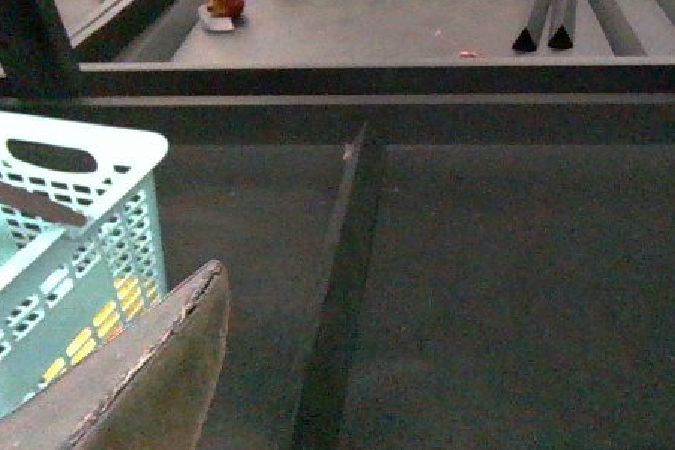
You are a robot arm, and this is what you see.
approach-axis distance from fingertips to the basket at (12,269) = 21 centimeters.
the basket left or right of hand = Left.
